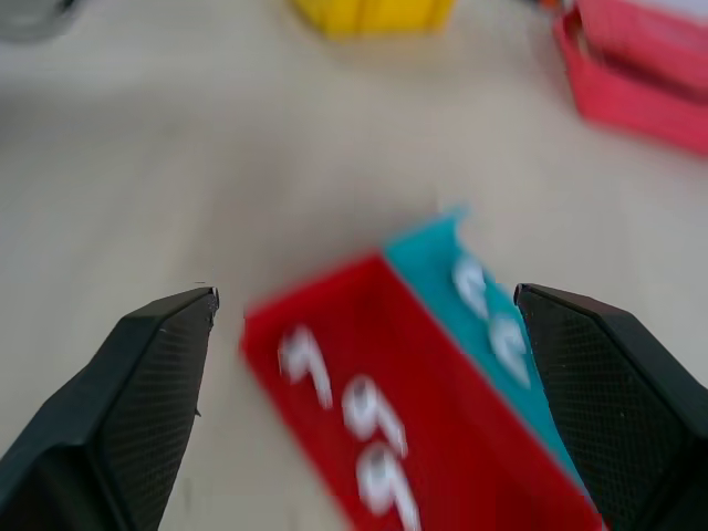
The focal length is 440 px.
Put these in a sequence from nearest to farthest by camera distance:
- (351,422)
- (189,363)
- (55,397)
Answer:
(55,397), (189,363), (351,422)

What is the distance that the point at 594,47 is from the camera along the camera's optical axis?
0.430m

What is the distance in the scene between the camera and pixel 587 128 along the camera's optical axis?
0.419 metres

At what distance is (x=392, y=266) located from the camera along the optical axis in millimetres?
220

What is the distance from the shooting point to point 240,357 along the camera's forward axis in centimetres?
21.2

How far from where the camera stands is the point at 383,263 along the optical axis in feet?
0.727

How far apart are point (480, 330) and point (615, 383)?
0.574 feet

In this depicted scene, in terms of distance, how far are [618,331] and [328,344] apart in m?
0.159

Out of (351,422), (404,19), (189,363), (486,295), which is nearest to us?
(189,363)

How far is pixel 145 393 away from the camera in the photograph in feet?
0.216

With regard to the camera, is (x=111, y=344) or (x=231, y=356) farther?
(x=231, y=356)

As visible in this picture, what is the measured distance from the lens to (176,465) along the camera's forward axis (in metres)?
0.078

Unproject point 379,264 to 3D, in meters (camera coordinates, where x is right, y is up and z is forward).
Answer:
(0.017, -0.001, 0.223)

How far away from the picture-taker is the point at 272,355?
209mm

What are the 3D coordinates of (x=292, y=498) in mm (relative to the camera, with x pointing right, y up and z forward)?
(-22, -96, 178)

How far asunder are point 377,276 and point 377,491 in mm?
100

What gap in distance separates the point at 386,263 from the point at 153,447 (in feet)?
0.535

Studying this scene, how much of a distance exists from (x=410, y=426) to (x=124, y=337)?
16.3 centimetres

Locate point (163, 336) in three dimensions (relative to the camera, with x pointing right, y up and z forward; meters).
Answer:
(-0.030, -0.012, 0.073)

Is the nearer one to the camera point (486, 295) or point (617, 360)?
point (617, 360)

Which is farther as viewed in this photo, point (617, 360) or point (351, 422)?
point (351, 422)

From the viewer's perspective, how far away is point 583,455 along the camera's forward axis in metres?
0.075
